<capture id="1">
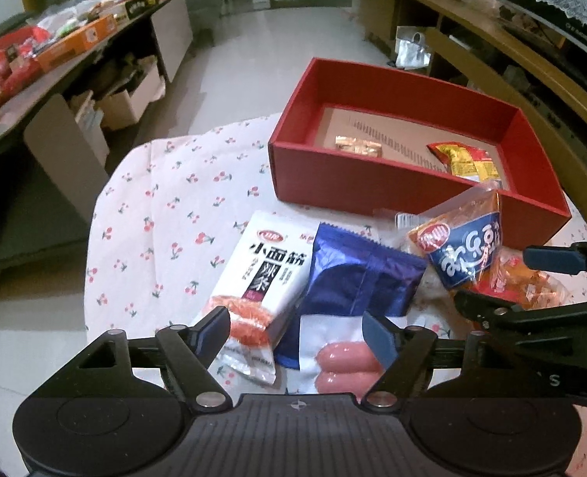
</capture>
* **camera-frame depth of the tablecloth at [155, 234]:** 25.5 cm
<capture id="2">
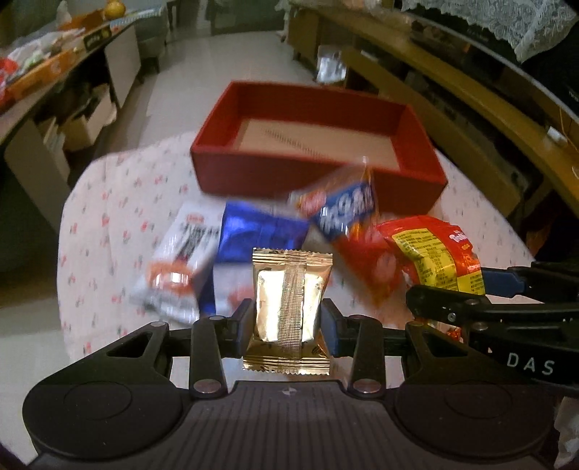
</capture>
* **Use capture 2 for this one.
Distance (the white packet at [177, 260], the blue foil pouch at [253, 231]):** 7.4 cm
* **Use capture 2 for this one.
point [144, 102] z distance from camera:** 100.6 cm
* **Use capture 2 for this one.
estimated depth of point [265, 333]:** 14.1 cm
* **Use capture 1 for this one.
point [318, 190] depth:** 24.6 cm
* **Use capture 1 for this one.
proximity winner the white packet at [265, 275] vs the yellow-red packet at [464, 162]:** the white packet
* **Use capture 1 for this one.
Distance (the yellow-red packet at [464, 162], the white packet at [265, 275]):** 23.6 cm
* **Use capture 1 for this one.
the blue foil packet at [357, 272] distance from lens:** 18.5 cm
